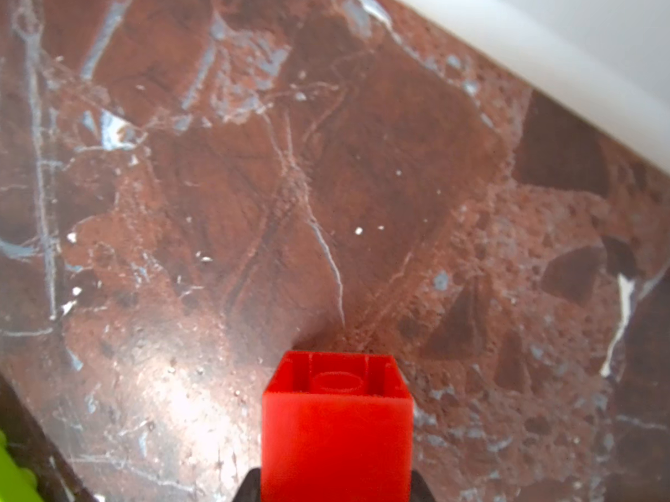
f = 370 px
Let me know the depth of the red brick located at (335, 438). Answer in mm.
Approximately 75mm
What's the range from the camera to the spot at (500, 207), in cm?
Approximately 10.7cm
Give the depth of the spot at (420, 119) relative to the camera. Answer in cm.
Approximately 10.7cm
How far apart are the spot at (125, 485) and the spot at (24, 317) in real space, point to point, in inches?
Approximately 2.4in
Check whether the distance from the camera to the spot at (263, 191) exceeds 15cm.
No
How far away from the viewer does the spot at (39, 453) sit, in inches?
Approximately 4.6in
